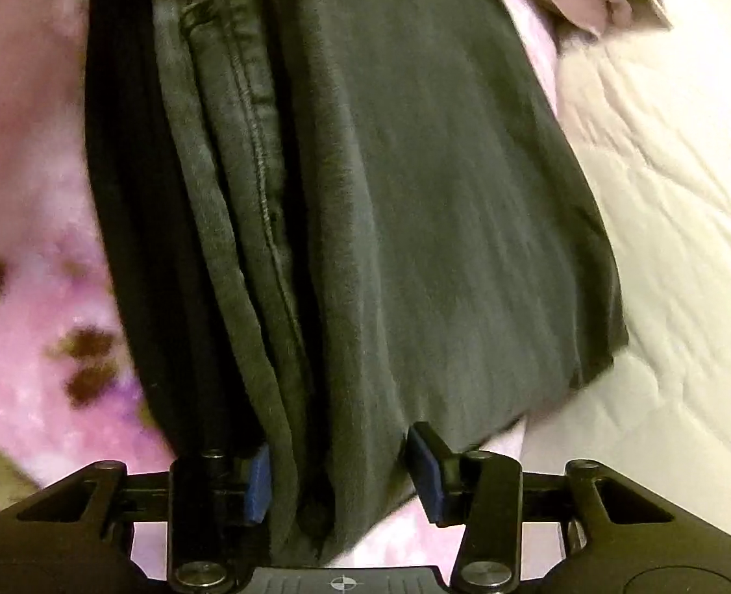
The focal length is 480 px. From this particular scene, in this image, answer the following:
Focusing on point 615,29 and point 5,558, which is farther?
point 615,29

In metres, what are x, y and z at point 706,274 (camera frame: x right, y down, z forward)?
(0.278, -0.022, 0.321)

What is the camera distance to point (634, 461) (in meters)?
0.276

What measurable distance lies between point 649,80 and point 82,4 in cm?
58.1

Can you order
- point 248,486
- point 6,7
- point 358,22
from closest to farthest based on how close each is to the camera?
1. point 248,486
2. point 6,7
3. point 358,22

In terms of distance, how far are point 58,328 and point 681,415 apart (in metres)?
0.364

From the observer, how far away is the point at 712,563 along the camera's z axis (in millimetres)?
49

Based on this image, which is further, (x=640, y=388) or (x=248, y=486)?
(x=640, y=388)

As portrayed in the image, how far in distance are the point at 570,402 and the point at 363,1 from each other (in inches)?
11.58

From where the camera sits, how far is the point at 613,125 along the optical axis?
1.495ft

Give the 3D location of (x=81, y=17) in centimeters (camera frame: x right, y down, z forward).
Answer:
(-12.9, -13.3, 16.8)

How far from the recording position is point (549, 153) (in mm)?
304

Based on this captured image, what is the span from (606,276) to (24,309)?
0.342 m

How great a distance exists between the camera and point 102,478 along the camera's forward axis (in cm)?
7.6

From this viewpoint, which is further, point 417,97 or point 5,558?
point 417,97

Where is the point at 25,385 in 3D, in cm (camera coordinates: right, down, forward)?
(-12.4, 3.1, 14.3)

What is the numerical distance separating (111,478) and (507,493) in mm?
73

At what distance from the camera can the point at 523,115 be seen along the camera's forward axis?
29.7 centimetres

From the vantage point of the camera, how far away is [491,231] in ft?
0.854

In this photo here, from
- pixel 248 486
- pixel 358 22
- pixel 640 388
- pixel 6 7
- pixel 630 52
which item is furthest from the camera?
pixel 630 52

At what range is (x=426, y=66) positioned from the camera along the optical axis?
0.247 m

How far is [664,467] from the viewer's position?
0.863 feet

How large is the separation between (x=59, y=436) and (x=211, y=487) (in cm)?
11.1
